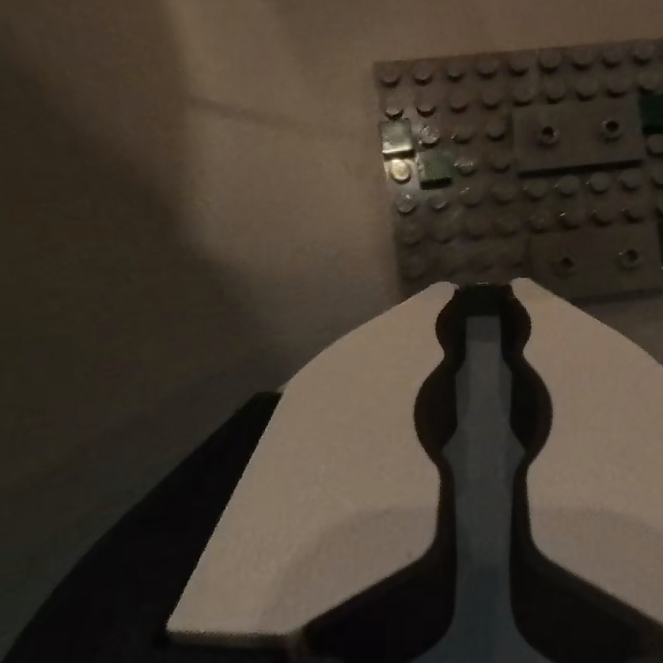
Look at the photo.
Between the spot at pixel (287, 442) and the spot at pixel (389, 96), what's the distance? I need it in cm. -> I'd say 10.3 centimeters.
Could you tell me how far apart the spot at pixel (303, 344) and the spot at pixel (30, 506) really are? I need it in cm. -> About 7.3 centimeters.
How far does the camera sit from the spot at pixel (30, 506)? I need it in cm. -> Approximately 17.0 centimeters.
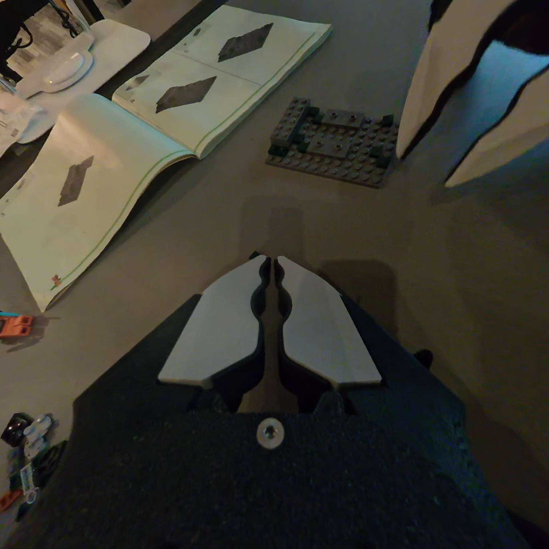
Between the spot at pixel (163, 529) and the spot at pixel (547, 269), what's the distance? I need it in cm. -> I'd say 20.3 centimeters.
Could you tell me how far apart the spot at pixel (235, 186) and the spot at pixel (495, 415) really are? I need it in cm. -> About 22.3 centimeters.
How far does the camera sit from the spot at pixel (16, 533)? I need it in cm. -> Approximately 4.0 centimeters.
